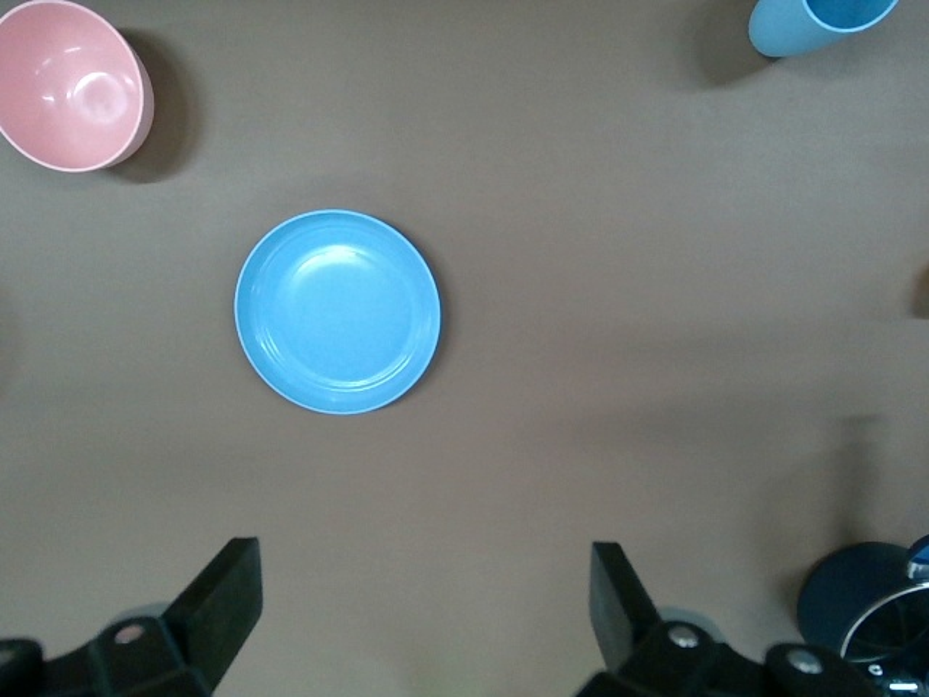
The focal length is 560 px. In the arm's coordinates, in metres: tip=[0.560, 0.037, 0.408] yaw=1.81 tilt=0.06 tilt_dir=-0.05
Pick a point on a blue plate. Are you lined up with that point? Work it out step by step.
Blue plate: at (337, 296)
Where the gripper would land: (460, 338)
Gap right in the image ≈ -0.121 m
Gap up in the image ≈ 0.043 m
Image right, in the arm's axes = (cos(yaw), sin(yaw)) = (cos(1.81), sin(1.81)) = (-0.237, 0.972)
Image up, in the arm's axes = (-sin(yaw), cos(yaw)) = (-0.972, -0.237)
Move = gap right · image right + gap up · image up = -0.121 · (-0.237, 0.972) + 0.043 · (-0.972, -0.237) = (-0.013, -0.128) m
New position = tip + move = (0.560, 0.037) + (-0.013, -0.128) = (0.547, -0.091) m
Length of the move = √((-0.013)² + (-0.128)²) = 0.129 m
Lined up (within 0.02 m)? 0.129 ≥ 0.02, so no
